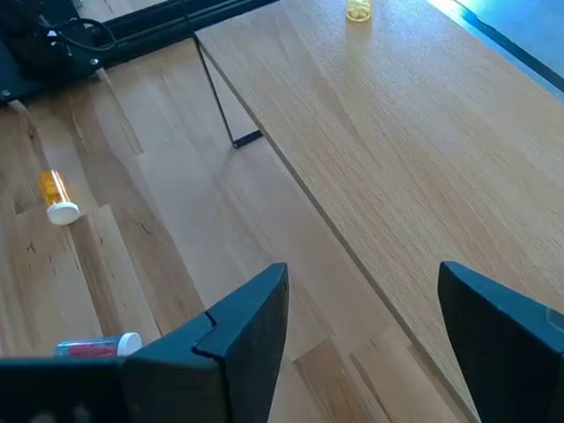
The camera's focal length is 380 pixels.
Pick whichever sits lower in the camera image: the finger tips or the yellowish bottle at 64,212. the finger tips
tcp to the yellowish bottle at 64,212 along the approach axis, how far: around 0.262 m
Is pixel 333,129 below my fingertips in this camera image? no
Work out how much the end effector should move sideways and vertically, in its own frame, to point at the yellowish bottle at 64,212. left 0.286 m, down 0.080 m
